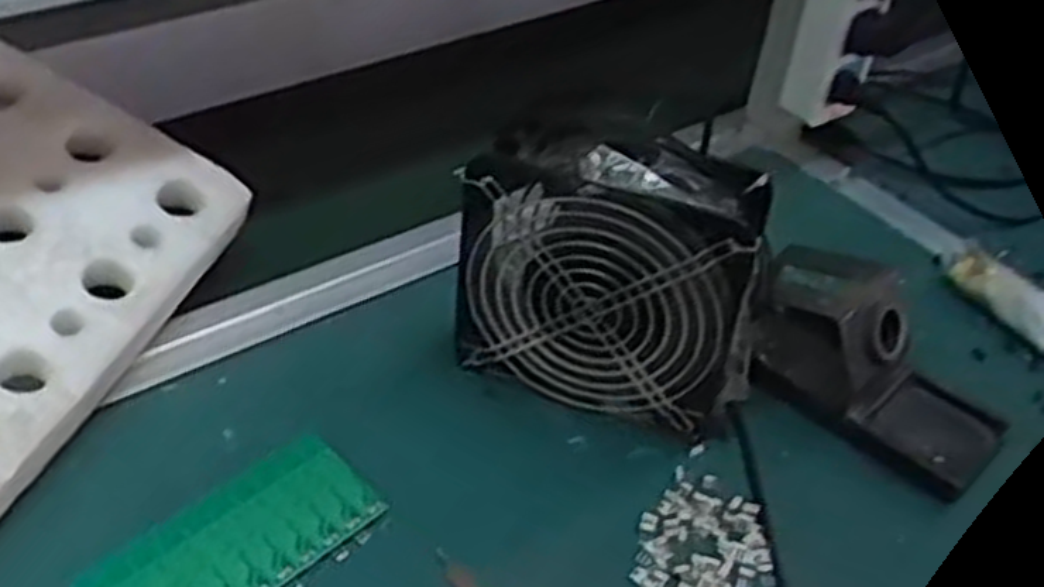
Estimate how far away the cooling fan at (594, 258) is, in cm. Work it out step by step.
Edges: (613, 114), (613, 414)
Physical span ≈ 16.2 cm
Span in pixels = 414 − 114 = 300 px
Focal length ≈ 1090 px
Distance = focal length × physical span ÷ span in pixels = 1090 × 16.2 ÷ 300 = 58.9 cm
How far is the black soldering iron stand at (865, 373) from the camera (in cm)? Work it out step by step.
Edges: (759, 287), (1001, 439)
Physical span ≈ 16.3 cm
Span in pixels = √((1001 − 759)² + (439 − 287)²) = 286 px
Distance = focal length × physical span ÷ span in pixels = 1090 × 16.3 ÷ 286 = 62.1 cm
